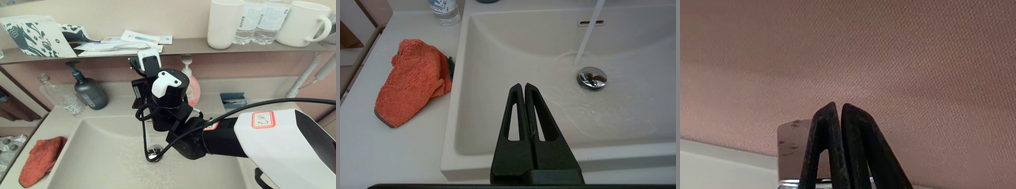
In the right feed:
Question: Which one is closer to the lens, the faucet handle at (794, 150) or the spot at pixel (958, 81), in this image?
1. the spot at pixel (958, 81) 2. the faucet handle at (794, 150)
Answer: 2

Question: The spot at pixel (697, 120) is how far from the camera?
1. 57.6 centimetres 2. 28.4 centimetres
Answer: 2

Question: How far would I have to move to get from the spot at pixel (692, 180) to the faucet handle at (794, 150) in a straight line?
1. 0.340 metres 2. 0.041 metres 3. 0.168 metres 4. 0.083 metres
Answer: 3

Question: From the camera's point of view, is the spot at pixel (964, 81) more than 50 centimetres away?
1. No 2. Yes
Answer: 1

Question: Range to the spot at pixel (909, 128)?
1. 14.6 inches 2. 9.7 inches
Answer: 2

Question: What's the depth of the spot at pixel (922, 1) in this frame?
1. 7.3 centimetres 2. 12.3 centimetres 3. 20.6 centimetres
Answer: 3

